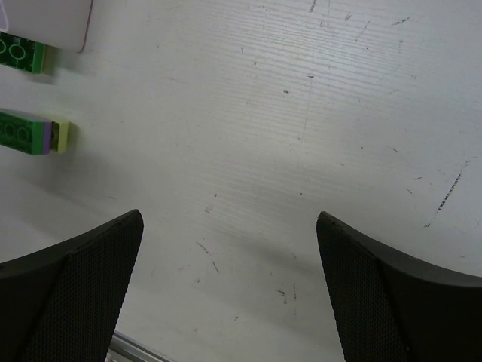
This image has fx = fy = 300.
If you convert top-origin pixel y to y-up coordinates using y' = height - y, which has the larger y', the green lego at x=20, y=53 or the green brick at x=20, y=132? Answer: the green lego
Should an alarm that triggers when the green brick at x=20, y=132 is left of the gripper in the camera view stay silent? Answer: no
